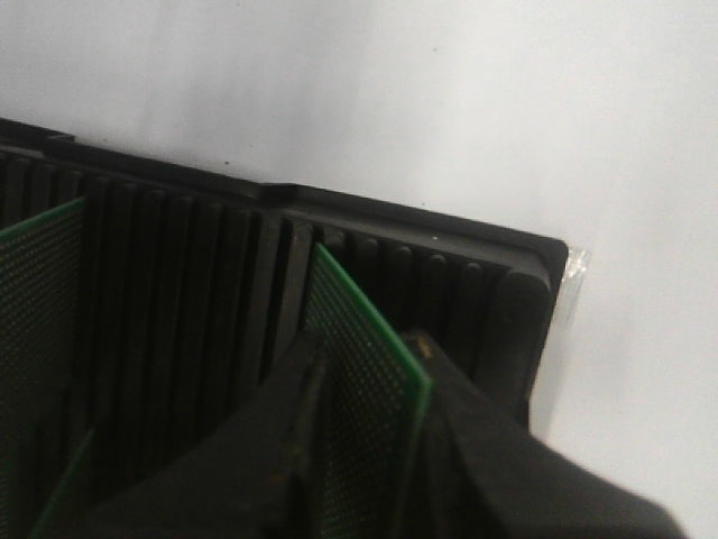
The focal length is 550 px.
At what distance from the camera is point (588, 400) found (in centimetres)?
17.4

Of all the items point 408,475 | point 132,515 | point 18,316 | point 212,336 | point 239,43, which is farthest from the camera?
point 239,43

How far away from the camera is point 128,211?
0.165 m

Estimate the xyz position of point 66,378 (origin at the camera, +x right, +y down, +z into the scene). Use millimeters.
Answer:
(-91, 42, 173)

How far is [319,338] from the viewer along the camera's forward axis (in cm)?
11.3

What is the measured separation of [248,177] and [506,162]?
87 mm

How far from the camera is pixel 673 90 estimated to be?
6.44 inches

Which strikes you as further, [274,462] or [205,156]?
[205,156]

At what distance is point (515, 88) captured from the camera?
17.3cm

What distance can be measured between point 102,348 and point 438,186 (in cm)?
11.7

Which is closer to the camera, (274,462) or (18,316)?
(274,462)

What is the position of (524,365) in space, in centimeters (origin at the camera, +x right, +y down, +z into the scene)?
(4.3, 3.1, 14.3)

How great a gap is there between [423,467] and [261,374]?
9.4 cm

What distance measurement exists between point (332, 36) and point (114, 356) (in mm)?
124

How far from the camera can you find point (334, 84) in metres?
0.185

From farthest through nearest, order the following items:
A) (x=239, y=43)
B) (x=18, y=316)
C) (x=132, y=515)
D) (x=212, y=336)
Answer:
(x=239, y=43)
(x=212, y=336)
(x=18, y=316)
(x=132, y=515)

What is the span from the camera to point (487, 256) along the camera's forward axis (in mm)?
150

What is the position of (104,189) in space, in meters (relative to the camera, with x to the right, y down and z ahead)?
(-0.076, -0.016, 0.165)

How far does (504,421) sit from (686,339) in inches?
4.72

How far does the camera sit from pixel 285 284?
0.513 ft

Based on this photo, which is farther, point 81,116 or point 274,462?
point 81,116

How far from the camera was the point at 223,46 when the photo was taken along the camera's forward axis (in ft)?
0.629

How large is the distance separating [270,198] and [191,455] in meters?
0.113
